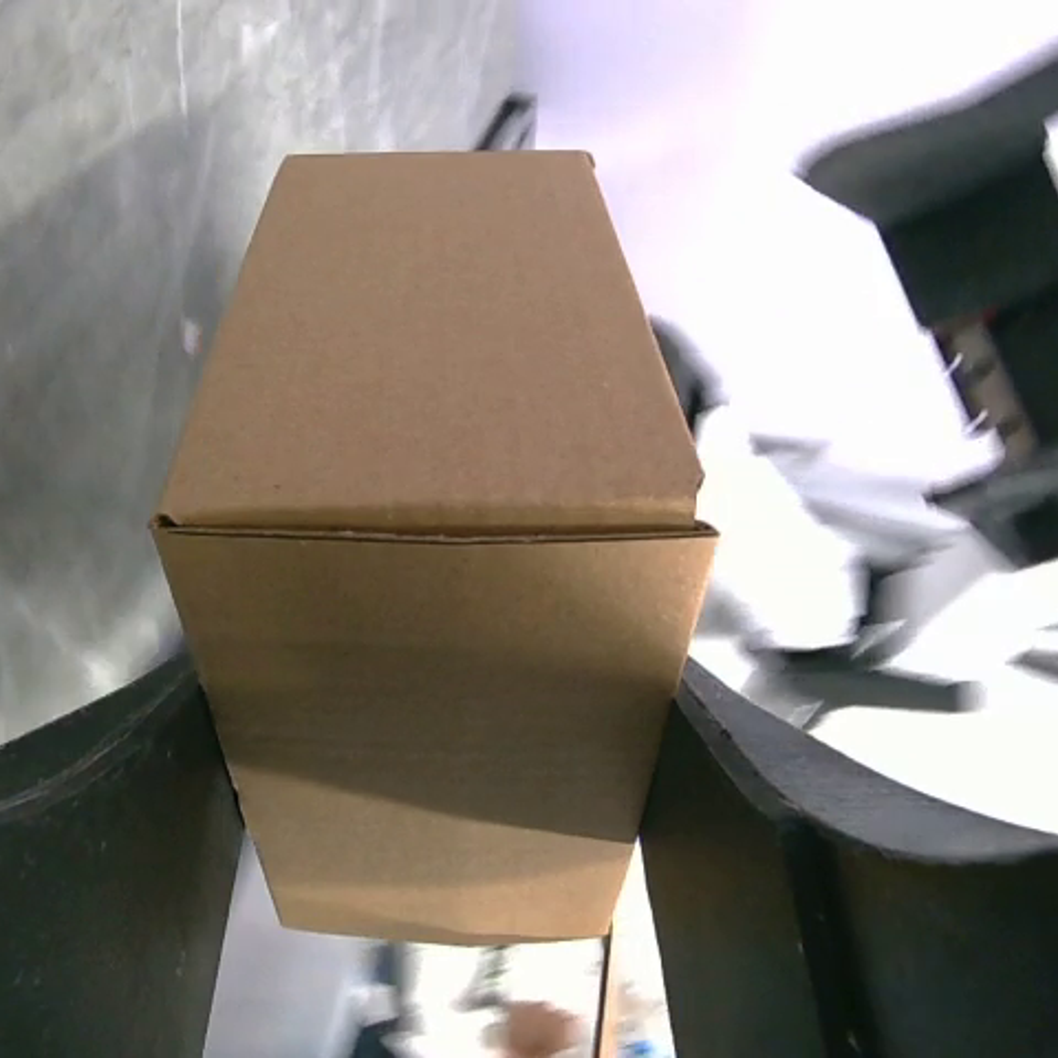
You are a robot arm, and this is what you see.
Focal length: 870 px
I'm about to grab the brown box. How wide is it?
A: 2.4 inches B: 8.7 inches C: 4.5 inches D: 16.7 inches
A
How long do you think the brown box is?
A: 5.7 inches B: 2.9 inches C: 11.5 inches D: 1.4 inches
A
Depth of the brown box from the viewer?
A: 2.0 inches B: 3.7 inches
B
